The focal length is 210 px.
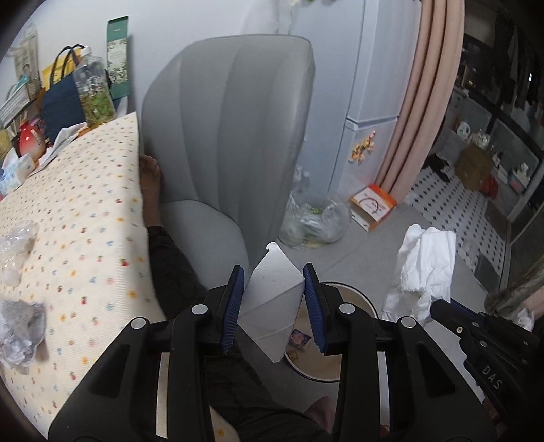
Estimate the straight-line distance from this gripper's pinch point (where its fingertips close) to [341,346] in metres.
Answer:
0.074

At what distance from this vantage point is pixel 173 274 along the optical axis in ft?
1.174

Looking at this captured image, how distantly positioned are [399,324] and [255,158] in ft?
1.149

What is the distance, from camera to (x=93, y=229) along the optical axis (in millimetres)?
164

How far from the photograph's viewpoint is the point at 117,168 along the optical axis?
23.7 centimetres

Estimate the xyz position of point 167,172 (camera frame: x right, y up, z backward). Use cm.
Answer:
(-29.9, 13.0, -53.8)

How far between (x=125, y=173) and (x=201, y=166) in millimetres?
298

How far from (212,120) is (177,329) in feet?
1.551

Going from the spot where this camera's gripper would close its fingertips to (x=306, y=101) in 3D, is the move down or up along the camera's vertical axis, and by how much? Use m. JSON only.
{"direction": "up", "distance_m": 0.206}

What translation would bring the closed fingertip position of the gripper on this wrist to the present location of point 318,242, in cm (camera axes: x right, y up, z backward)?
(22.6, -8.5, -86.3)

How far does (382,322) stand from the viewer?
70mm

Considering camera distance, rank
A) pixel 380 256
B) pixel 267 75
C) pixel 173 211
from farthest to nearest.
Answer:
pixel 380 256 → pixel 173 211 → pixel 267 75

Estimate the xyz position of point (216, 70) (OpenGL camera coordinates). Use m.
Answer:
(-0.127, 0.338, -0.381)

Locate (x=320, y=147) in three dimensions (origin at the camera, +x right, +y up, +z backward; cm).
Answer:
(23.2, 33.6, -93.8)

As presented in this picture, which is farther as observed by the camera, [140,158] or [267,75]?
[140,158]

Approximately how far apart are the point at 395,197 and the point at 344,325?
1.329 metres

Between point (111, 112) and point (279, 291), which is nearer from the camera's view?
point (279, 291)

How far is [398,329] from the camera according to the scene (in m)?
0.059

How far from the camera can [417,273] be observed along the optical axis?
0.453 feet

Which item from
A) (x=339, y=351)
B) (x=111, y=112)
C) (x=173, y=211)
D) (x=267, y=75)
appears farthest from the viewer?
(x=173, y=211)

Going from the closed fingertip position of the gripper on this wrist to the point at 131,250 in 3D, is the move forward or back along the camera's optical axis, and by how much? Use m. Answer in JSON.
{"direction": "forward", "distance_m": 0.037}

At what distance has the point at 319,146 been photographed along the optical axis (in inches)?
37.01

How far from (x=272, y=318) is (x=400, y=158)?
122.8cm

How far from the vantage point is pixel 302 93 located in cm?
26.6

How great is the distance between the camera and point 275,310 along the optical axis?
109 mm

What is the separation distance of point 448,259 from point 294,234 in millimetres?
820
